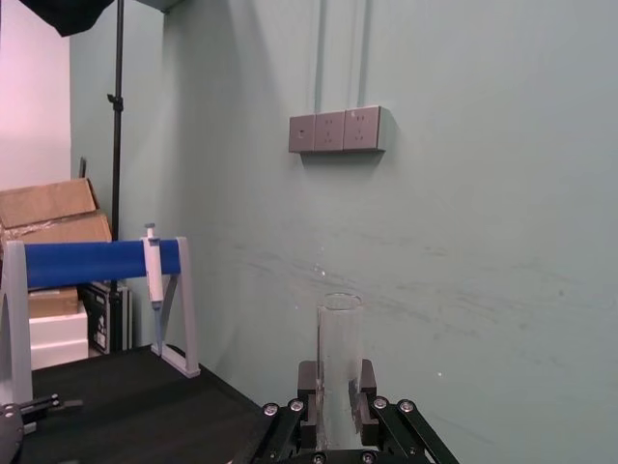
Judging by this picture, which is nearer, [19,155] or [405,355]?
[405,355]

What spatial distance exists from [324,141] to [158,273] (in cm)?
45.6

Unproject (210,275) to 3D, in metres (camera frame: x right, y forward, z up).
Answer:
(-0.347, 1.295, -0.125)

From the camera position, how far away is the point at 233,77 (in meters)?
1.17

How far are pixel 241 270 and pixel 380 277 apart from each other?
1.652 ft

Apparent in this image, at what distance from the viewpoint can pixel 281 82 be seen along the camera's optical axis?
3.337 feet

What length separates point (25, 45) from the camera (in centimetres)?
218.4

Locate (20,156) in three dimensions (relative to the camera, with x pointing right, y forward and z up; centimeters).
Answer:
(-172.2, 222.0, 48.4)

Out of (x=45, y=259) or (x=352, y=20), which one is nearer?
(x=45, y=259)

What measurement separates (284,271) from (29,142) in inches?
83.16

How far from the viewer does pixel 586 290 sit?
56.9 cm

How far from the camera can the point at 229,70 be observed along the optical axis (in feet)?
3.87

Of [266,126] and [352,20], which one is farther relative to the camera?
[266,126]

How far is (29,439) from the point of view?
0.55 metres

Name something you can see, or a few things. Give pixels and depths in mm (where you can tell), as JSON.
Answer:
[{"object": "blue pipette stand", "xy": [97, 262], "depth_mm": 655}, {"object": "tube", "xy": [340, 338]}]

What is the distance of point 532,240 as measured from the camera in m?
0.62

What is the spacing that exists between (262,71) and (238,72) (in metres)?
0.12

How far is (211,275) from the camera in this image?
4.233 ft
